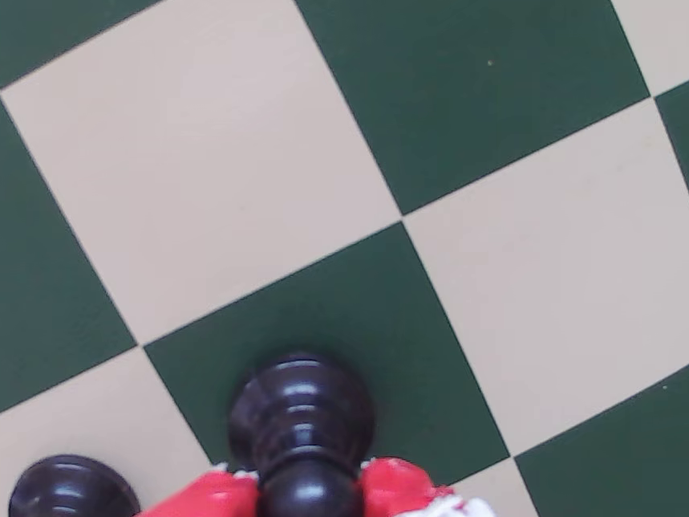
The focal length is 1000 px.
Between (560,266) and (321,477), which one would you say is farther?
(560,266)

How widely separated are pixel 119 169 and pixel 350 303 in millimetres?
33

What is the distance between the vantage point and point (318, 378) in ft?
0.388

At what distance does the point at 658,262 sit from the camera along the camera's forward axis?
12.7cm

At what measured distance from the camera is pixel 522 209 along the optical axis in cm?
12.4

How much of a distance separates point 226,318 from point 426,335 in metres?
0.026

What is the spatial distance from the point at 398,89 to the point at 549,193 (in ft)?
0.077

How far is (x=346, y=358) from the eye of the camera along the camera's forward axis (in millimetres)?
127

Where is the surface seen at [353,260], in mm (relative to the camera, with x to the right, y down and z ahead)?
(1, 0, 124)

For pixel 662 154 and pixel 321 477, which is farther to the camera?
pixel 662 154

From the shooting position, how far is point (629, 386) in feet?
0.432

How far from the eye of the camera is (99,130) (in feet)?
0.384

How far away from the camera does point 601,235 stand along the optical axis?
0.125 m

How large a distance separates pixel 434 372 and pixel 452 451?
0.012 m

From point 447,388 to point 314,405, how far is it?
0.022m

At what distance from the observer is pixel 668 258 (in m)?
0.127

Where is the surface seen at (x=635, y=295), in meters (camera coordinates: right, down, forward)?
(0.039, 0.005, 0.128)

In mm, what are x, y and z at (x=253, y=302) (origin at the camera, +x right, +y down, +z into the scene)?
(-11, 5, 124)

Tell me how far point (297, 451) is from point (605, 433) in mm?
50

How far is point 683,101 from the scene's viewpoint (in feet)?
0.399
